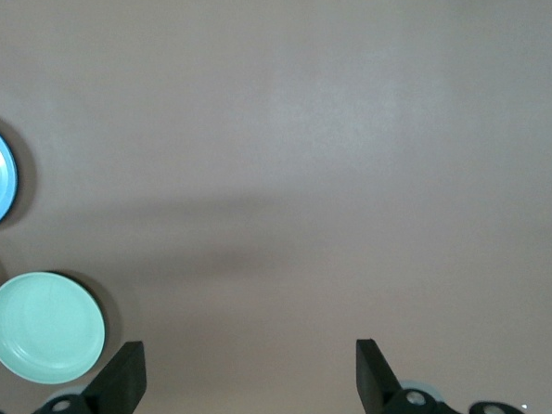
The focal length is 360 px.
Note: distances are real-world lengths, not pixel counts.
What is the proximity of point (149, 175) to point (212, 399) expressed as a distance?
41.0cm

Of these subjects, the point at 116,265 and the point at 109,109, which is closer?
the point at 109,109

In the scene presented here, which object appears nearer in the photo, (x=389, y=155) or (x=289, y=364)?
(x=389, y=155)

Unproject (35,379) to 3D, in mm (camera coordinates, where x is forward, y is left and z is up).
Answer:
(609, 416, -298)

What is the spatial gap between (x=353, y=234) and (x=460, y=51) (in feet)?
1.048

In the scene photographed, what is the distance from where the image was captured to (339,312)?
605 mm

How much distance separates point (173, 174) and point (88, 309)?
0.276m

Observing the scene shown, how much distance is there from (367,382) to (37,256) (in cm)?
64.3

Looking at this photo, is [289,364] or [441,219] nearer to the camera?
[441,219]

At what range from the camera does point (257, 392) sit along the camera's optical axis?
24.84 inches

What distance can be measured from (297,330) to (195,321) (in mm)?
176

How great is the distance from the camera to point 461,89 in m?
0.547

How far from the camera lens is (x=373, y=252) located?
1.930 feet

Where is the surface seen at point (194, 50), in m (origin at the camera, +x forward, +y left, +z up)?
(0.545, 0.124, 0.236)

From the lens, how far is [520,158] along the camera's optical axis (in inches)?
22.09

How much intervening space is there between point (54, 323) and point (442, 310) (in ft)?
2.183

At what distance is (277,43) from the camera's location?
0.541 meters

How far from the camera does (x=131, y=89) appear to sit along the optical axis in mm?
555

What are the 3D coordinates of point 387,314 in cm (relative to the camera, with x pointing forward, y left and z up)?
(60.4, -18.9, -18.2)

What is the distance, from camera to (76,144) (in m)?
0.569

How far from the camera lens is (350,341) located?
613 millimetres
